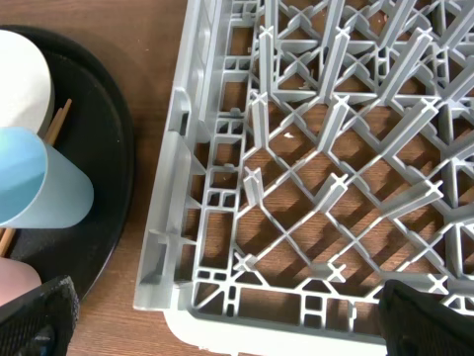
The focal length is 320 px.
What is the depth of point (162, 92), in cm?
33.6
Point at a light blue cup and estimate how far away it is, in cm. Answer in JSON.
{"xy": [22, 189], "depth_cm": 28.1}
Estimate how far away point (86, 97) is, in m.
0.342
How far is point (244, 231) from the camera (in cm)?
28.3
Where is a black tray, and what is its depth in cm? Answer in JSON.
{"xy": [69, 251], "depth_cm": 29.8}
